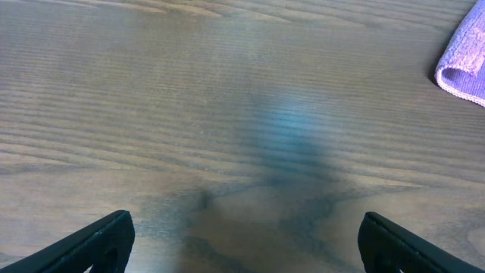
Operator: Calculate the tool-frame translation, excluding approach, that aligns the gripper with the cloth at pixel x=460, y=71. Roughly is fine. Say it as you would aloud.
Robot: Eight inches to the right / one inch up
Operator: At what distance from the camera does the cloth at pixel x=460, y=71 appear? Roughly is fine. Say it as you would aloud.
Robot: Ten inches
